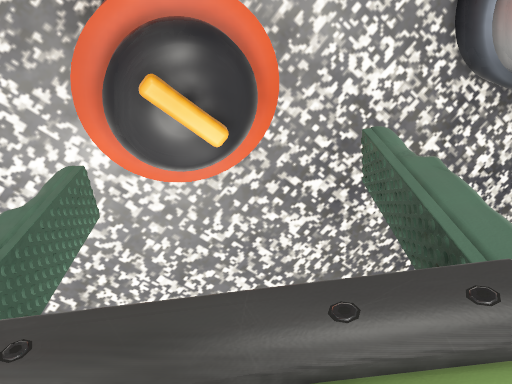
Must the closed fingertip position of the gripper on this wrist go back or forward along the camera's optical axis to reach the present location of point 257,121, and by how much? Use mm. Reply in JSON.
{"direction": "forward", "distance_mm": 57}

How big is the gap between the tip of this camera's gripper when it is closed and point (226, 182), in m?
0.134

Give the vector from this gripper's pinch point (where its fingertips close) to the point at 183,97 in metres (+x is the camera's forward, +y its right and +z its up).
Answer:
(0.010, -0.019, 0.033)

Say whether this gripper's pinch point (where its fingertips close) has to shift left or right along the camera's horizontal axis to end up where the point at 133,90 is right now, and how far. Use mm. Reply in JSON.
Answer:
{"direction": "left", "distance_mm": 41}

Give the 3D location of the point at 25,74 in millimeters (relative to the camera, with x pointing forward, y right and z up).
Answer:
(259, -132, 67)

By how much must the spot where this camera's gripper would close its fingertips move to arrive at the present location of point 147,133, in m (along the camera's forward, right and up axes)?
(0.019, -0.037, 0.019)

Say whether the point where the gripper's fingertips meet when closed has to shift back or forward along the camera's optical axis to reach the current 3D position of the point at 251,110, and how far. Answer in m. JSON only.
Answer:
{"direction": "forward", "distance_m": 0.032}

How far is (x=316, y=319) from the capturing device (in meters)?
0.067

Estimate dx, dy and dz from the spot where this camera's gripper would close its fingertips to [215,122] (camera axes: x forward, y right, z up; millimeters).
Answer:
(17, -6, 24)

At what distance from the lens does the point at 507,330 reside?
6.1 centimetres

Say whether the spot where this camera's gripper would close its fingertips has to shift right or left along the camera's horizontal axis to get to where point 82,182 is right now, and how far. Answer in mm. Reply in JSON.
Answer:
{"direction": "left", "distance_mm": 55}

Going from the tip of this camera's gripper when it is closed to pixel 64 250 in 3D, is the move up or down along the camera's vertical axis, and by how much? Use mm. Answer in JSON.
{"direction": "down", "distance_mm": 27}

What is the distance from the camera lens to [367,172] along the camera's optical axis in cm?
17.8

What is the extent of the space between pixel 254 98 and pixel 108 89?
6.6cm

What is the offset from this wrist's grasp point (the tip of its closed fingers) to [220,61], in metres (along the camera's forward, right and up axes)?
(0.012, -0.003, 0.050)

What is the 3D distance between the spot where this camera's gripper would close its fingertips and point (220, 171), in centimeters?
7.0

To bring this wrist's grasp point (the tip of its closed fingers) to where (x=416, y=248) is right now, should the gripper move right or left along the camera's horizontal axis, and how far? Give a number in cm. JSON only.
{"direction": "right", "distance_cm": 5.6}

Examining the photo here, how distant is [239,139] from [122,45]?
68 mm

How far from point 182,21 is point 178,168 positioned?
2.67 inches

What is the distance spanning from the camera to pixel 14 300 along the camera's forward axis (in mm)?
122
